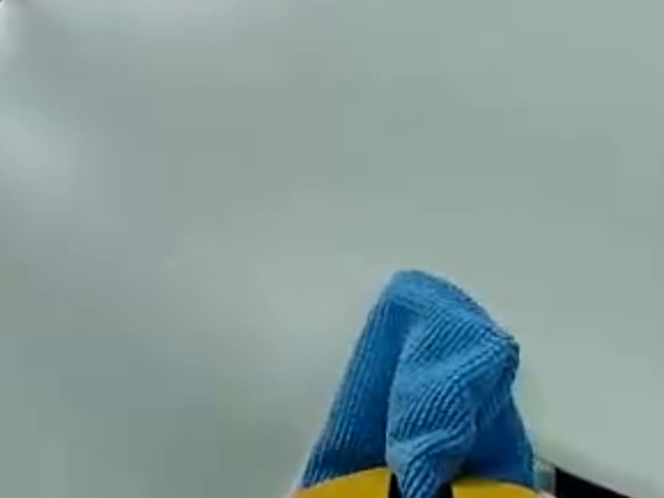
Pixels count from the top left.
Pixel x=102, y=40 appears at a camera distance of 10.8 inches.
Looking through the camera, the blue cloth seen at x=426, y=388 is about 3.7 inches away.
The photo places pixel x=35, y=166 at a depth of 9.6 inches.
